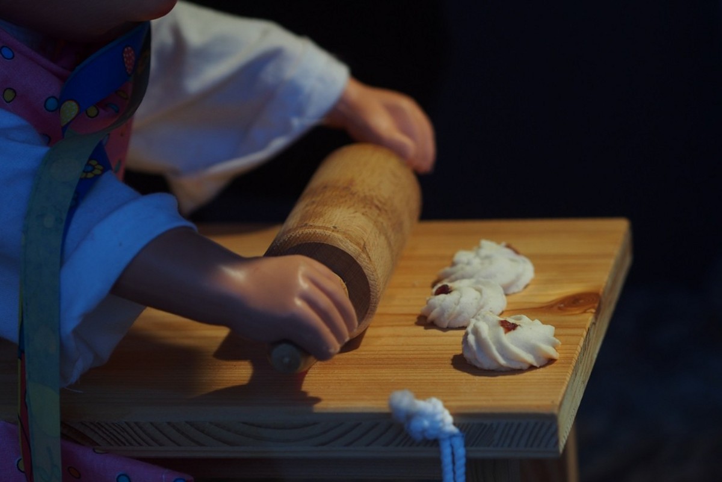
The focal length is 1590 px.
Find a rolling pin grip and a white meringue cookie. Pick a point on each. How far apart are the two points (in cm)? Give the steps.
Rolling pin grip: at (289, 358), depth: about 51.5 cm
White meringue cookie: at (491, 266), depth: about 61.6 cm
Offset across the image: about 7.9 cm
Depth offset = 61.6 - 51.5 = 10.1 cm
Straight-line distance = sqrt(offset across the image^2 + depth offset^2) = sqrt(7.9^2 + 10.1^2) = 12.8 cm
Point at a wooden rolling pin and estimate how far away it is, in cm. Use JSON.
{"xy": [350, 231], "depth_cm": 56.4}
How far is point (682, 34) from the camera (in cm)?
91.0
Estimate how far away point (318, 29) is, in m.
0.896
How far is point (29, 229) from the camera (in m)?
0.514
